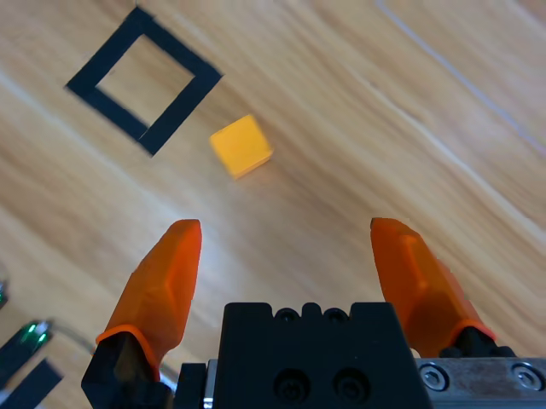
grip width for the yellow cube at (241, 146): 42 millimeters
